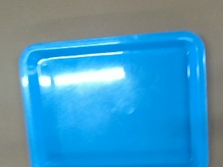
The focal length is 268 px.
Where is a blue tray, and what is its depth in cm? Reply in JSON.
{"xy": [114, 108], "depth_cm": 50.6}
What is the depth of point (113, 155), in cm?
51.9
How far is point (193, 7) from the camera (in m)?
0.468
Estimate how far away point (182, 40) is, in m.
0.454
